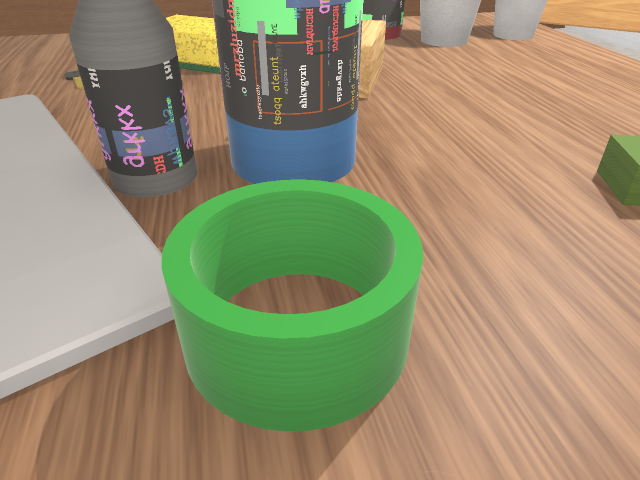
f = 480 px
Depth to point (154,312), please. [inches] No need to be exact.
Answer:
Roughly 8 in.
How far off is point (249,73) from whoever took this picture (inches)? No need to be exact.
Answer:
It's 11 in away.
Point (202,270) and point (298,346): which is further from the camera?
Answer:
I'd go with point (202,270).
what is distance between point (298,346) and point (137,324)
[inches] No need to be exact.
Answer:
approx 4 in
